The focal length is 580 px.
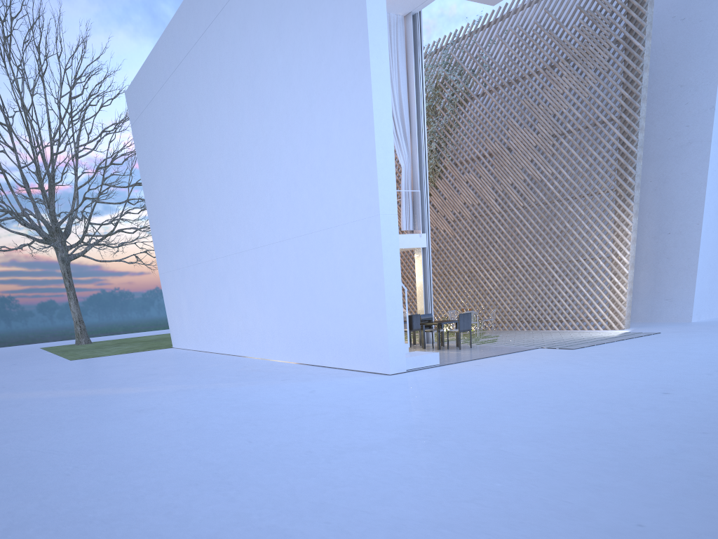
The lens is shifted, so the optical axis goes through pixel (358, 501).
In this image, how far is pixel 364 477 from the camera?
102 inches

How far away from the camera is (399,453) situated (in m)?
2.94

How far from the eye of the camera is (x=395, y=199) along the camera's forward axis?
16.6 feet

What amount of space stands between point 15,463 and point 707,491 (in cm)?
357

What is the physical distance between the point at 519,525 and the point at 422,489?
0.53 m

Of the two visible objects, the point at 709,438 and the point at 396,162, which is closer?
the point at 709,438

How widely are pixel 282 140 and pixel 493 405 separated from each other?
13.9ft

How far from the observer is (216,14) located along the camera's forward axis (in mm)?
6612

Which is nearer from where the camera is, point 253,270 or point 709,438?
point 709,438

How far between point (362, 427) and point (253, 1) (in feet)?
17.4

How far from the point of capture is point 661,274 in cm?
797

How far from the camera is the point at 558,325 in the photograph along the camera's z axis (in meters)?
8.34

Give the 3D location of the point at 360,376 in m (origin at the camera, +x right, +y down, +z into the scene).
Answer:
(0.01, -1.22, 5.62)

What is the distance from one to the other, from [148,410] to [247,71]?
14.1ft

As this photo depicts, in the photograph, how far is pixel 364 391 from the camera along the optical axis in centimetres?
479

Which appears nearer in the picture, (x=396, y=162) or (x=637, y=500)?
(x=637, y=500)

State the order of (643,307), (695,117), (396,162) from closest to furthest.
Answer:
(695,117)
(643,307)
(396,162)

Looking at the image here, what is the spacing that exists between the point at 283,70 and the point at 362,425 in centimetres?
444

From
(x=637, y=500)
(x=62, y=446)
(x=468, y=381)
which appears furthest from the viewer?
(x=468, y=381)

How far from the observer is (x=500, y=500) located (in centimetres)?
219

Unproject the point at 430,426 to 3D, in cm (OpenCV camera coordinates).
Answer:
(43, -45, 342)

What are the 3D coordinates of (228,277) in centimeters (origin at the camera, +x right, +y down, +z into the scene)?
(-188, -321, 828)

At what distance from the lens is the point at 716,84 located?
22.5ft
